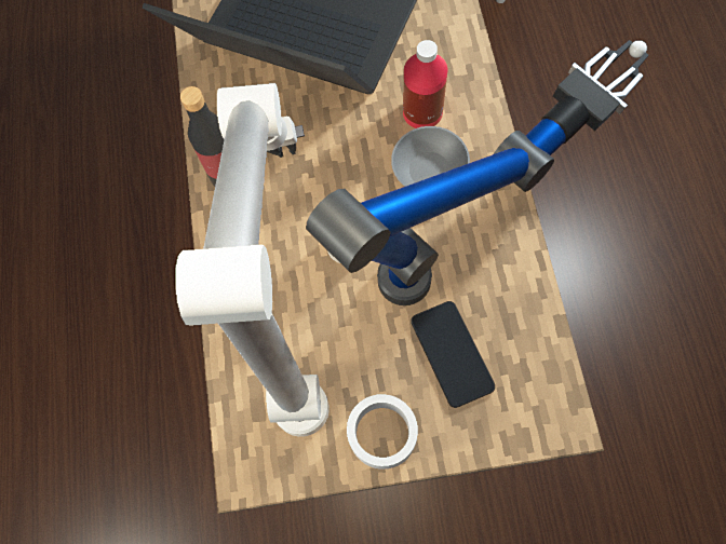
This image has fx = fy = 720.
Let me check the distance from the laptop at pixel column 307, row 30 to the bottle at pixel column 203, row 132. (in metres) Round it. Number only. 0.36
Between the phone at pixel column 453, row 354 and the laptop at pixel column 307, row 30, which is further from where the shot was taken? laptop
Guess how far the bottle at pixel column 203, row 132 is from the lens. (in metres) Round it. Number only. 1.05
